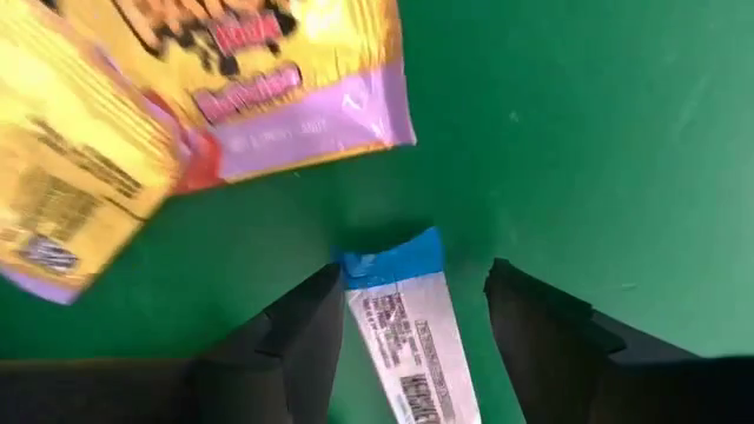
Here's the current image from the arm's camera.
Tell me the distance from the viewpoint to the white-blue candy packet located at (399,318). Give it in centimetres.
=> around 12cm
